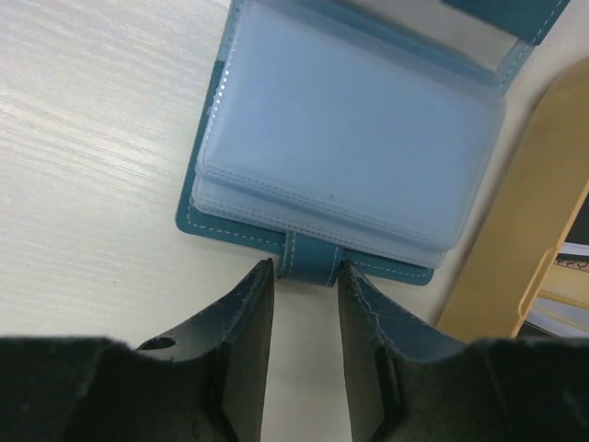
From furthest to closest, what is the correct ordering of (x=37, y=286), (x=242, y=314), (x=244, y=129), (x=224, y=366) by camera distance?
1. (x=37, y=286)
2. (x=244, y=129)
3. (x=242, y=314)
4. (x=224, y=366)

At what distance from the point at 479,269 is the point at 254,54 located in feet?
0.37

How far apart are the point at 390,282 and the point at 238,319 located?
9.2cm

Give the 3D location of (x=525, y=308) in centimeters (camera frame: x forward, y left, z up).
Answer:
(12.7, -7.6, -2.9)

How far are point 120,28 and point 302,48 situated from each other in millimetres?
58

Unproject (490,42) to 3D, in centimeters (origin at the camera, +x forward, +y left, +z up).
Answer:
(14.1, -7.1, 6.5)

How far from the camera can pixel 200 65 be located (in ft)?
0.43

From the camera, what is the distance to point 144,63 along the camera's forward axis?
0.425 ft

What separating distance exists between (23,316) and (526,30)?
8.08 inches

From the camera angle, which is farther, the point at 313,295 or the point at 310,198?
the point at 313,295

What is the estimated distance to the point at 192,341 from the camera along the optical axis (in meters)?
0.07

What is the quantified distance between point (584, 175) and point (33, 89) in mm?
173

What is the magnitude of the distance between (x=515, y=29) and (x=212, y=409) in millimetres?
152

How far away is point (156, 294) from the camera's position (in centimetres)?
15.0

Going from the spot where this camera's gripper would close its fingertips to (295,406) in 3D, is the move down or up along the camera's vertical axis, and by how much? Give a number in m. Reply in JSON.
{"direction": "down", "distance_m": 0.064}

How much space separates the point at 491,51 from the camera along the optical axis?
143mm

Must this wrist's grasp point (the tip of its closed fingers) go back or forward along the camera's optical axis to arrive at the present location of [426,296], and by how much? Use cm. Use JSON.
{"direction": "forward", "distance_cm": 2.1}

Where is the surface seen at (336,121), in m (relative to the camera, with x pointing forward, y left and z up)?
(0.126, -0.013, 0.032)

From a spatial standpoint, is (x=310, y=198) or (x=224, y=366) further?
(x=310, y=198)

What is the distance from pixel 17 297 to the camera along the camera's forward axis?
0.14 metres

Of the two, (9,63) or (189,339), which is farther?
(9,63)

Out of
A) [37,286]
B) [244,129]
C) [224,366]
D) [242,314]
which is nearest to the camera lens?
[224,366]

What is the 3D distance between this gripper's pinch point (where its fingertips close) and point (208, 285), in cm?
3.8

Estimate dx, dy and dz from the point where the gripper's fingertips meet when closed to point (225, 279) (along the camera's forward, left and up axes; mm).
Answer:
(4, 30, -5)

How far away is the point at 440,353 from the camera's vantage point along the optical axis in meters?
0.07

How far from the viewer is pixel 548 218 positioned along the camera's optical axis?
0.13 metres

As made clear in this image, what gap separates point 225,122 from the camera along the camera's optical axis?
0.12 meters
